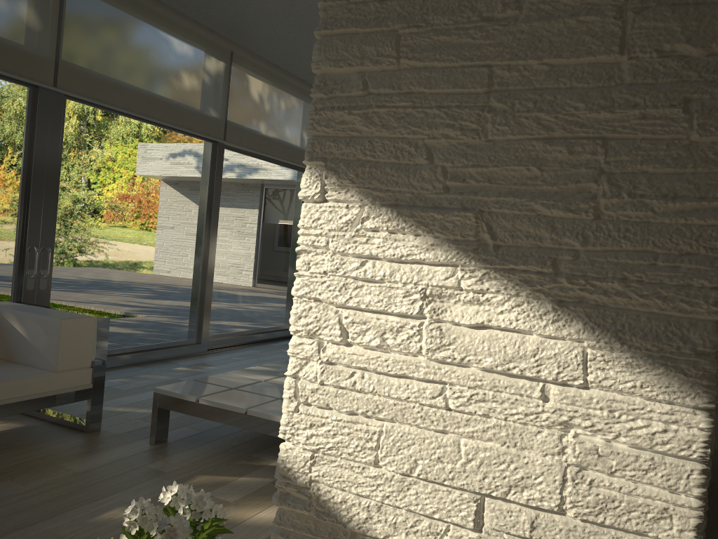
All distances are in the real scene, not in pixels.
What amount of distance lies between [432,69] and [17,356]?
313cm

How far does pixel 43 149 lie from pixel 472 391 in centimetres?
425

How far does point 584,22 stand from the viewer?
3.08ft

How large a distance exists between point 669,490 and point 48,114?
457 centimetres

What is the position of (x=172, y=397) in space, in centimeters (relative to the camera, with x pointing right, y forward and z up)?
(-99, 329, -72)

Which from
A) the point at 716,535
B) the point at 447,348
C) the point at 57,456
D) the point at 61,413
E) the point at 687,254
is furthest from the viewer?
the point at 61,413

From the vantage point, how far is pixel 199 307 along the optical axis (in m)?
6.04

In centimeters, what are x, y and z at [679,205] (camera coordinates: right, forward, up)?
(45, 87, 8)

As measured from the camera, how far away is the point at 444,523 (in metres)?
1.02

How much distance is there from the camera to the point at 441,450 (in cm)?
102

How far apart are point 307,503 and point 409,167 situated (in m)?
0.63

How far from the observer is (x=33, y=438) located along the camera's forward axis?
328 centimetres

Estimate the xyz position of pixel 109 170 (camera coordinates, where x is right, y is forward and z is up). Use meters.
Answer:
(-1.98, 4.94, 0.72)

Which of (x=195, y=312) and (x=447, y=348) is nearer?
(x=447, y=348)

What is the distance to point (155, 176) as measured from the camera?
5.39m

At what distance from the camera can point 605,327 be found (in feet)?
3.01

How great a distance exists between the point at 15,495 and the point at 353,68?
243 centimetres

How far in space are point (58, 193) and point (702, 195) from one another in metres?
4.56

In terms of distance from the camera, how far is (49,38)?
4.31 metres

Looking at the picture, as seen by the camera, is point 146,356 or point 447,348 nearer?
point 447,348

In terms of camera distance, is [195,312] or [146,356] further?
[195,312]

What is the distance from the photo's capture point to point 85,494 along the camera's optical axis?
2647 mm

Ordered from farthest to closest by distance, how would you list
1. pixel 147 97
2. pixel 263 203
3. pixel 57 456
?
pixel 263 203 → pixel 147 97 → pixel 57 456
